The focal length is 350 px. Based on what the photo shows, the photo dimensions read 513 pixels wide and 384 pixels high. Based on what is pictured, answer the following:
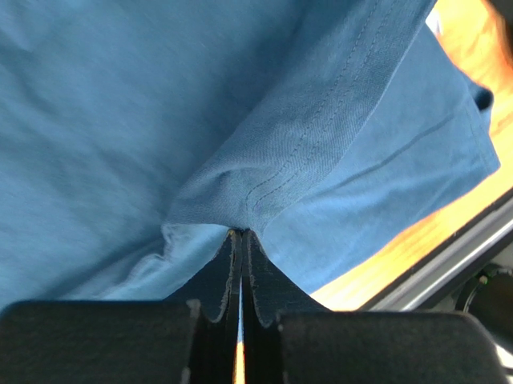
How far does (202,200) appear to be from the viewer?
152 mm

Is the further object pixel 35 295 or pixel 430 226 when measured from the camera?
pixel 430 226

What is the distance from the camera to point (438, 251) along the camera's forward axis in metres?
0.327

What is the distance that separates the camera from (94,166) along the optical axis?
0.537 feet

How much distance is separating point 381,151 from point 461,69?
0.097m

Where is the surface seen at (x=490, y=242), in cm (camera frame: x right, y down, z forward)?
(22.7, 4.9, 34.1)

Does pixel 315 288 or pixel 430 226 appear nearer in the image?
pixel 315 288

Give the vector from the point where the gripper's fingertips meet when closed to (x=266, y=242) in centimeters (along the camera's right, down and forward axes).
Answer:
(1.2, 1.1, 6.6)

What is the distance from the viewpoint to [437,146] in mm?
238

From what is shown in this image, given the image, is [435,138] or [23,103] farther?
[435,138]

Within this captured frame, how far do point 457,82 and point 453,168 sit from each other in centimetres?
6.2

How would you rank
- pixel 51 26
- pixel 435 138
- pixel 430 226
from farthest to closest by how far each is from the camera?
pixel 430 226
pixel 435 138
pixel 51 26

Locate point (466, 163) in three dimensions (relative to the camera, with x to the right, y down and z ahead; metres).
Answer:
(0.152, -0.021, 0.256)

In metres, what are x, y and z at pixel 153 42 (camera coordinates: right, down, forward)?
(-0.047, -0.068, 0.156)

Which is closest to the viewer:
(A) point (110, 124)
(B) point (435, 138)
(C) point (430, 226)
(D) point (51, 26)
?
(D) point (51, 26)

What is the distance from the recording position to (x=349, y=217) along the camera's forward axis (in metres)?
0.230

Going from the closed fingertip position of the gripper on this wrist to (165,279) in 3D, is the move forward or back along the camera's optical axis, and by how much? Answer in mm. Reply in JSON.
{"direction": "forward", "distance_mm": 44}

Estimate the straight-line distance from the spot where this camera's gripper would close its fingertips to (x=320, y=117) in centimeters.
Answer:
6.2

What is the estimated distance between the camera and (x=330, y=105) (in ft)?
0.496

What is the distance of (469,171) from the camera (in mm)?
259

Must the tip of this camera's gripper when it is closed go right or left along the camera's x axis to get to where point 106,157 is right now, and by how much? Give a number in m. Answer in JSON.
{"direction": "left", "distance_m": 0.066}

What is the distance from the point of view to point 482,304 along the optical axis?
321mm

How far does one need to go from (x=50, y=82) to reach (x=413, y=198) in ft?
0.761

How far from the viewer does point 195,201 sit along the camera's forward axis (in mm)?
154

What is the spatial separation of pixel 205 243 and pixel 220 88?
3.30 inches

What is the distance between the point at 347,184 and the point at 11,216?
0.596ft

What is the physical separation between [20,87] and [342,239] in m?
0.196
